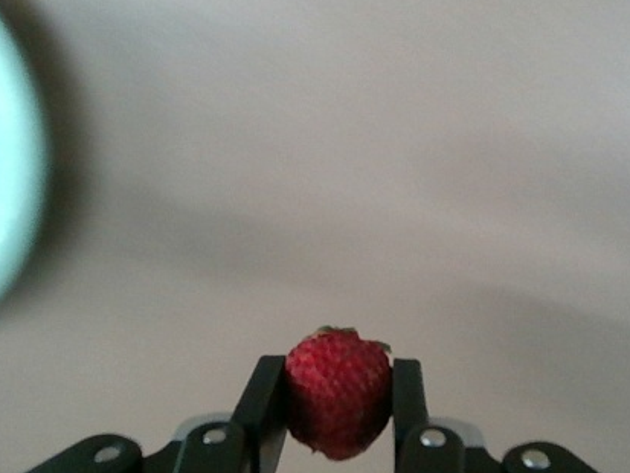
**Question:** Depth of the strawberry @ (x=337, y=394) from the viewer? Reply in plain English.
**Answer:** About 14.5 cm.

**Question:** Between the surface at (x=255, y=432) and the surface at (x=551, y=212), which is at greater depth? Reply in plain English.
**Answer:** That would be the surface at (x=551, y=212).

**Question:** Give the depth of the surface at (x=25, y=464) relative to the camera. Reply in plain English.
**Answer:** Roughly 33.4 cm from the viewpoint.

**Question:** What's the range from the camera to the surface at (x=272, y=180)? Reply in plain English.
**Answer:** Looks like 26.9 cm.

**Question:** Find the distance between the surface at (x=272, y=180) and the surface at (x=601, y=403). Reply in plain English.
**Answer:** Just about 18.4 cm.

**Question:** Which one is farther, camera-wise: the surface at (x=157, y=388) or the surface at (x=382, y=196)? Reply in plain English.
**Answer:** Farther: the surface at (x=157, y=388)

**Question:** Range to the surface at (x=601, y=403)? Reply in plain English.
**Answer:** That's 26.9 cm.

